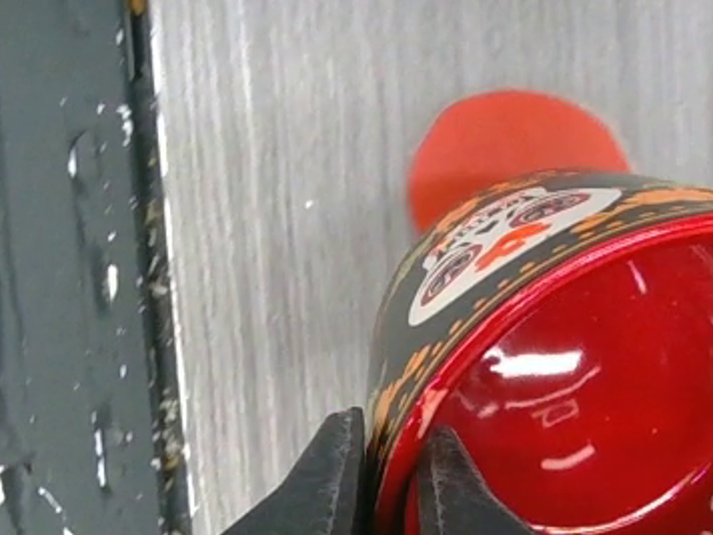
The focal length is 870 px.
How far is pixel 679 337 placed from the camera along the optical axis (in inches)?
7.18

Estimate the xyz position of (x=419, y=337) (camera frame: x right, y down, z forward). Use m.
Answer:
(0.010, 0.011, 0.136)

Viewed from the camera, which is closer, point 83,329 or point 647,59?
point 83,329

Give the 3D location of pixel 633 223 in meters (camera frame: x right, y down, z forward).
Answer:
(0.039, -0.006, 0.121)

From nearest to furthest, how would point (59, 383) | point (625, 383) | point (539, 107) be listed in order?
point (625, 383) < point (59, 383) < point (539, 107)

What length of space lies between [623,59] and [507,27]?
4.5 cm

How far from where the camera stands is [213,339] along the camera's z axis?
29.5 cm

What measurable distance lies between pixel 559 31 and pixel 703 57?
0.057 meters

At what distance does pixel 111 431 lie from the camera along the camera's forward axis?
290 mm

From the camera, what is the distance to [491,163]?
0.306 meters

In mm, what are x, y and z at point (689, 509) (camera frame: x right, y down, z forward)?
(73, 53, 183)

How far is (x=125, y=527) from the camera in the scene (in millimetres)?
291

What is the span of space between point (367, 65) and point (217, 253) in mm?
81

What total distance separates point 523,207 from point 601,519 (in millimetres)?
75

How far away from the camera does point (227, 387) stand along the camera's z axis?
29.6 centimetres

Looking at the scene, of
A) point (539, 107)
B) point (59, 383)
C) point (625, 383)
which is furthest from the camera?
point (539, 107)

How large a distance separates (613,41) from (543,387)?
0.176 meters

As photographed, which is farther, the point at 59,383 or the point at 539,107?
the point at 539,107

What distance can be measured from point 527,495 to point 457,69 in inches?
6.64

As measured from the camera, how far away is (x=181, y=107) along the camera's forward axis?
11.46 inches

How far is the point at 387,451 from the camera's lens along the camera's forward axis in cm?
11.9

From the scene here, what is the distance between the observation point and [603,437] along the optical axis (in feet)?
0.605

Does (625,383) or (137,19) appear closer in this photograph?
(625,383)
